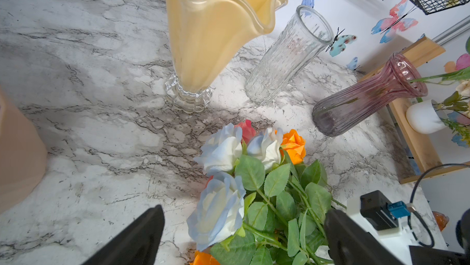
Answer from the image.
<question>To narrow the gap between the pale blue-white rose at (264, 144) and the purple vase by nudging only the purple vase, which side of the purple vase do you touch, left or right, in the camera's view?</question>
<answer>right</answer>
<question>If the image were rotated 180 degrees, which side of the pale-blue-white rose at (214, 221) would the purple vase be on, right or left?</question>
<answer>left</answer>
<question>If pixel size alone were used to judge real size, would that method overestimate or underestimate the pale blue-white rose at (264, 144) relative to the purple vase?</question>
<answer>overestimate</answer>
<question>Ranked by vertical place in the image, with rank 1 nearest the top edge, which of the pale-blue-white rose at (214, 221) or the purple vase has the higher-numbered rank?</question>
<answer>the pale-blue-white rose</answer>
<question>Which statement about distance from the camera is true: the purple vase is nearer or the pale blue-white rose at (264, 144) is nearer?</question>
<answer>the pale blue-white rose is nearer</answer>
